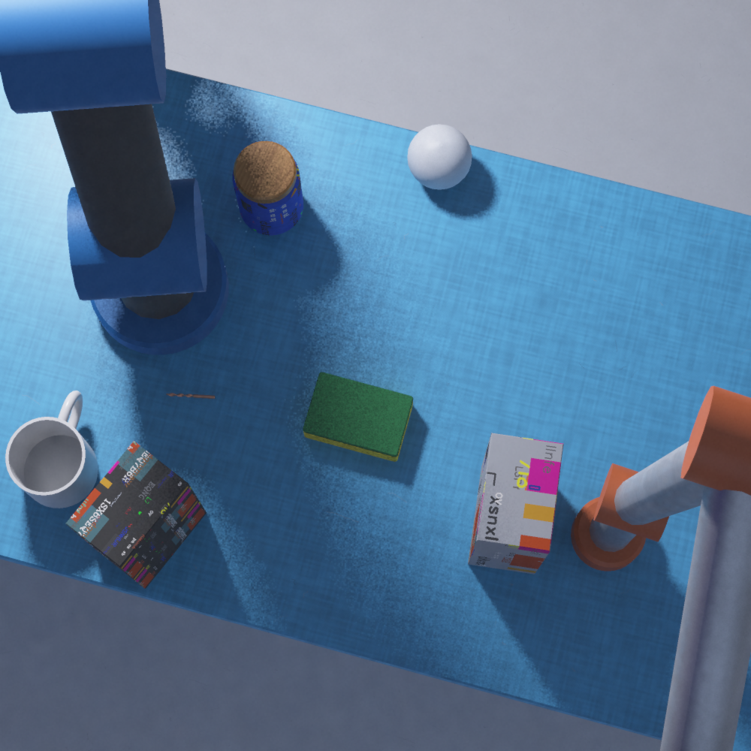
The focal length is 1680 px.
Estimate how far from the lens the ball seen at column 439, row 156 is. Use m. Tell me briefly.
Maybe 1.70m.
I want to know how far the spot at column 364, row 397 is from the camera. Use m. Tell me briefly.
Looks like 1.67m.
Not the pixel distance, the real one: how far is the spot at column 458, row 105 from the ball seen at column 439, row 156 (m)? Tell me briefly.
Close to 0.82m.
Give the 3D distance separating the jar seen at column 268, row 188 and the spot at column 643, row 472. Use m. Tell me briefly.
About 0.55m, straight-line.
Find out if the spot at column 387, row 435 is farther than 0.67m from the camera
Yes
is the camera less than 0.77m away from the spot at column 643, row 472
No
Give an estimate of the distance between the spot at column 158, row 316 and the sponge seen at column 357, row 416. Use m. Tell me briefly.
Approximately 0.22m.
